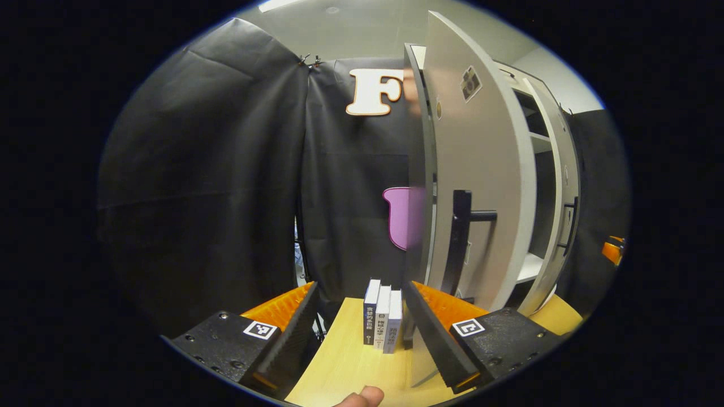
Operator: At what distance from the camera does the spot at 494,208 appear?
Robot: 13.7 centimeters
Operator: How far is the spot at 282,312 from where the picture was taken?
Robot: 8.9 centimeters
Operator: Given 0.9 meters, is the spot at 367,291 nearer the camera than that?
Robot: yes
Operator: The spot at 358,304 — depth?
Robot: 71.4 centimeters
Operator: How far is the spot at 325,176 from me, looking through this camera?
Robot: 68.7 centimeters
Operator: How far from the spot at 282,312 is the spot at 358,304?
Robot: 75.9 centimeters
